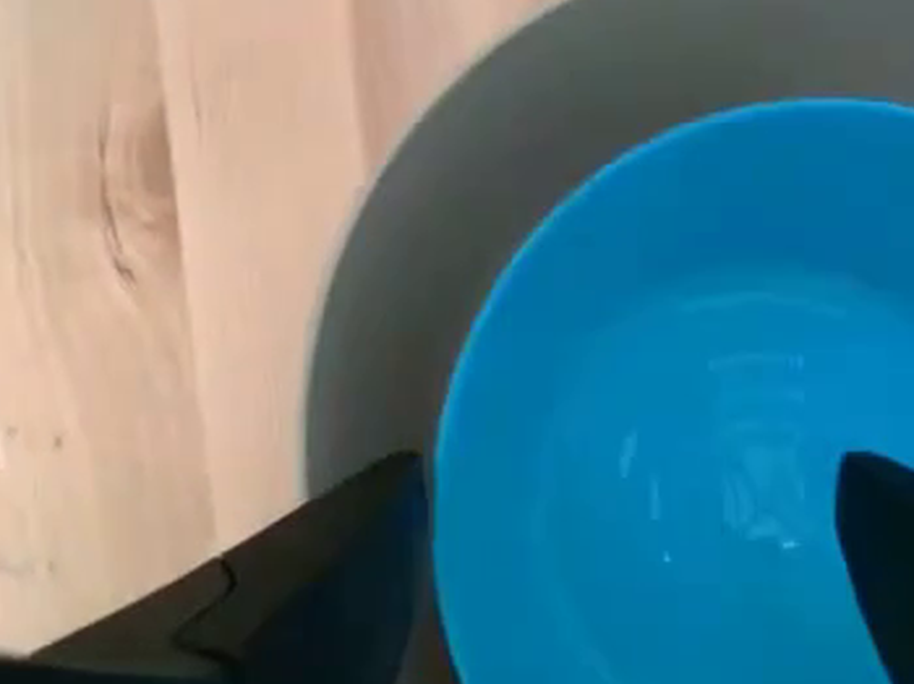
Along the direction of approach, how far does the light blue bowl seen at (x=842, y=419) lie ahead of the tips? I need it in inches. about 2.8 in
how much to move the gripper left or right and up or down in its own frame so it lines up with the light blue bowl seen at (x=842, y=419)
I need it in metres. right 0.050 m; down 0.021 m
